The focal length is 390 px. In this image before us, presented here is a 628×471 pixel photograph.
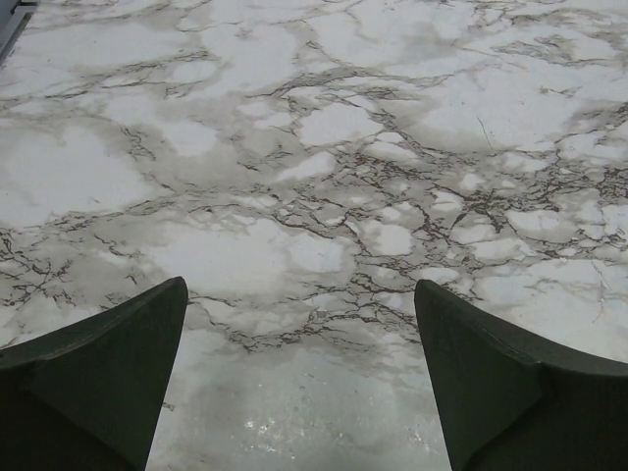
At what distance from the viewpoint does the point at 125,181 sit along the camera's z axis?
0.809 ft

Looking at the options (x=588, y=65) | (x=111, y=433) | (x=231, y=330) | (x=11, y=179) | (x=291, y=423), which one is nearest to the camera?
(x=111, y=433)

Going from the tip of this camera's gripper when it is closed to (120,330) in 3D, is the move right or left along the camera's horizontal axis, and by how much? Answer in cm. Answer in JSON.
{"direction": "left", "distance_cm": 4.4}

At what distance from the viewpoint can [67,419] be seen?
3.08 inches

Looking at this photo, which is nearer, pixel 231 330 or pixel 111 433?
pixel 111 433

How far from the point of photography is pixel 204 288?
0.683 ft

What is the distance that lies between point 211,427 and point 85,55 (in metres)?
0.310

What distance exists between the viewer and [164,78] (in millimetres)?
297

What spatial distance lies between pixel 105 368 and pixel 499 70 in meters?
0.331

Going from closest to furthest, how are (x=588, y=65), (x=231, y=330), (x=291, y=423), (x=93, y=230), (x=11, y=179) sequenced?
(x=291, y=423), (x=231, y=330), (x=93, y=230), (x=11, y=179), (x=588, y=65)

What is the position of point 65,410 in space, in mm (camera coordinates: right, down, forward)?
(-51, 35, 77)

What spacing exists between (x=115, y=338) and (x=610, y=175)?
0.293m

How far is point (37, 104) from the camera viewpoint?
28.3cm

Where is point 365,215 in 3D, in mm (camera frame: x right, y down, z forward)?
(29, -15, 232)

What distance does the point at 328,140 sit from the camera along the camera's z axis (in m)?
0.263

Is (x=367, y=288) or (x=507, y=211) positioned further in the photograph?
(x=507, y=211)

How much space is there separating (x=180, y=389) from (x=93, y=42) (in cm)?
30.3

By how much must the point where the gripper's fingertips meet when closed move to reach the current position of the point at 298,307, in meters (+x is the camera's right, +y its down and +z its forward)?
(-0.003, 0.017, 0.054)

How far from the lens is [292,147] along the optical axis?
0.260 metres

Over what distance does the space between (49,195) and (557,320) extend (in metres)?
0.306

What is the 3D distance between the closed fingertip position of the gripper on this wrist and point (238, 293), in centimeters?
6.8

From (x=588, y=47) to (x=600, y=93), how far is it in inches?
2.31

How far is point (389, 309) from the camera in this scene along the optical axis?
202 millimetres

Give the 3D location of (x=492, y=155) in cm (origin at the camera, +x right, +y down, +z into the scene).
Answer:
(11.7, -5.7, 25.6)

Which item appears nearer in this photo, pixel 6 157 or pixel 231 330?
pixel 231 330

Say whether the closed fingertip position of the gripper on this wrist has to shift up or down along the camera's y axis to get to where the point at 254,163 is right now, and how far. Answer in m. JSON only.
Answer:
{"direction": "up", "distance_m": 0.069}

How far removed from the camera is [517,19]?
0.337 m
